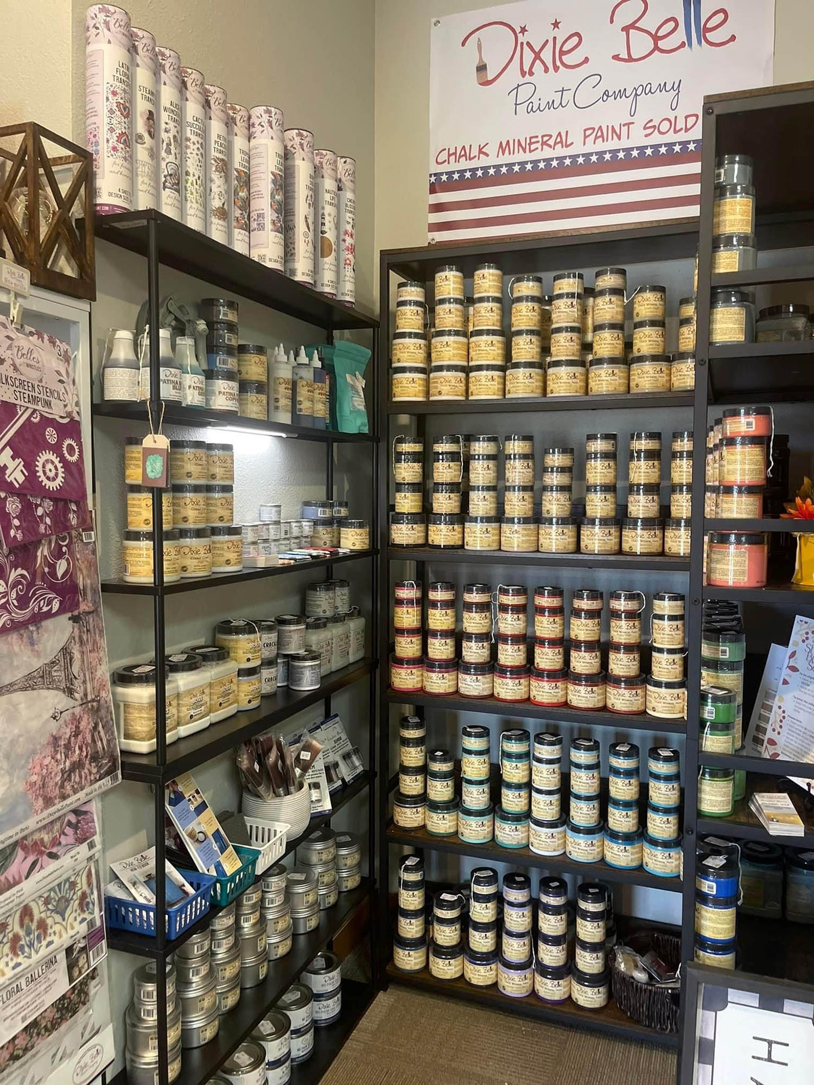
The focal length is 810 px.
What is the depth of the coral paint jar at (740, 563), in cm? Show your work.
Edges: (706, 560), (767, 560)
Physical span ≈ 12.4 cm
Span in the image = 767 - 706 = 61 px
Depth = focal length × physical span / span in the image = 810 × 12.4 / 61 = 164.7 cm
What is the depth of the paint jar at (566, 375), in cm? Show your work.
Edges: (545, 377), (587, 377)
Physical span ≈ 11.0 cm
Span in the image = 587 - 545 = 42 px
Depth = focal length × physical span / span in the image = 810 × 11.0 / 42 = 212.1 cm
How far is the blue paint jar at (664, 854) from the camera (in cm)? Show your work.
Edges: (644, 835), (678, 877)
Physical span ≈ 13.8 cm
Span in the image = √((678 - 644)² + (877 - 835)²) = 54 px
Depth = focal length × physical span / span in the image = 810 × 13.8 / 54 = 207.0 cm
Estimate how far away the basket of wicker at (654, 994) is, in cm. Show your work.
Edges: (646, 930), (644, 1027)
Physical span ≈ 25.4 cm
Span in the image = √((646 - 644)² + (1027 - 930)²) = 97 px
Depth = focal length × physical span / span in the image = 810 × 25.4 / 97 = 212.1 cm
